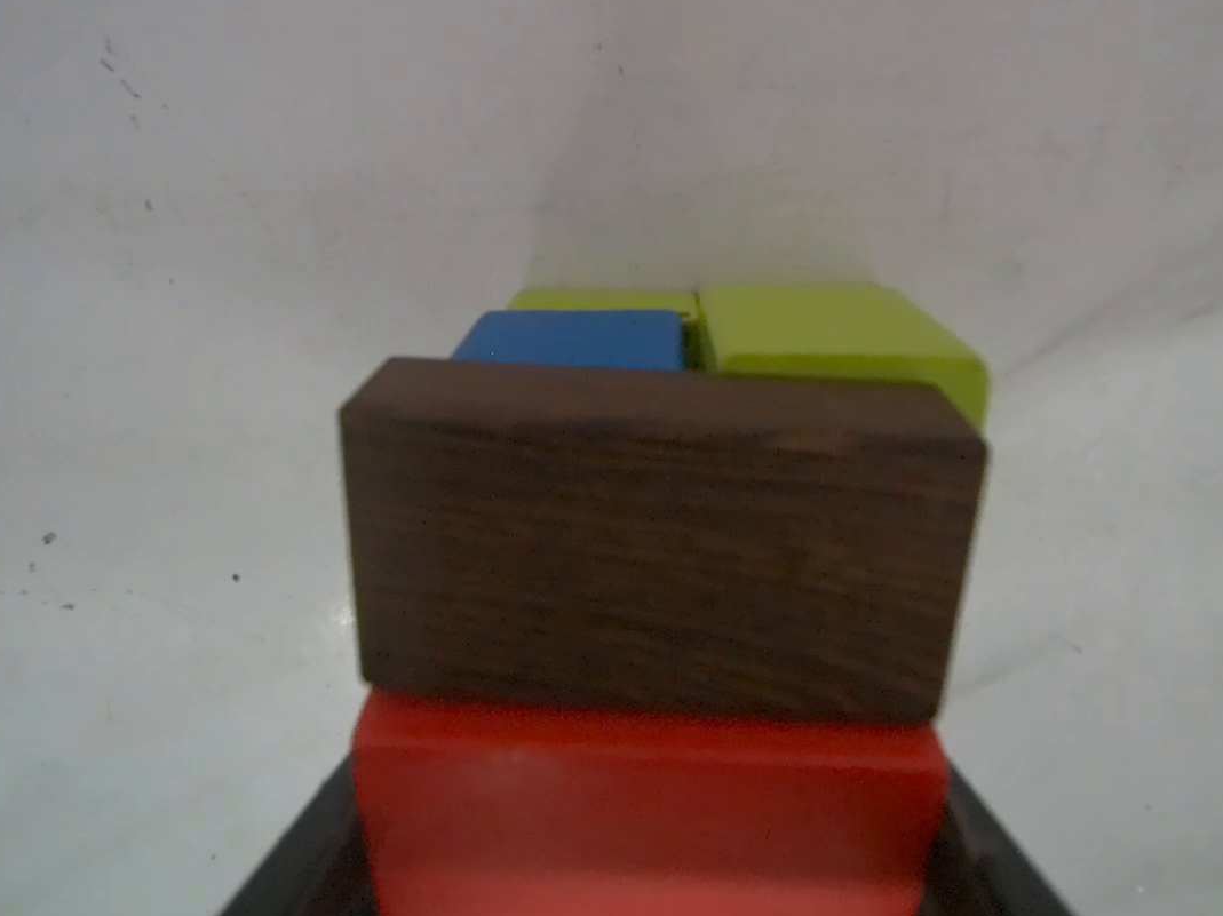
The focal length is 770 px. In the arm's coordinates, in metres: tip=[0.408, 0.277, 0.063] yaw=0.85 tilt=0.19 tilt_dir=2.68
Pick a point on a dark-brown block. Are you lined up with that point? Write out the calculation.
Dark-brown block: pixel (629, 541)
Spot straight below the gripper: (630, 786)
Offset right in the image ≈ 0.001 m
Offset up in the image ≈ 0.038 m
Image right, in the arm's axes = (cos(yaw), sin(yaw)) = (cos(0.85), sin(0.85)) = (0.660, 0.751)
Image up, in the arm's axes = (-sin(yaw), cos(yaw)) = (-0.751, 0.660)
Move = offset right · image right + offset up · image up = 0.001 · (0.660, 0.751) + 0.038 · (-0.751, 0.660) = (-0.028, 0.026) m
Target = tip + move = (0.408, 0.277) + (-0.028, 0.026) = (0.380, 0.303) m
Distance to move = √((-0.028)² + 0.026²) = 0.038 m
Lined up (within 0.02 m)? 0.038 ≥ 0.02, so no
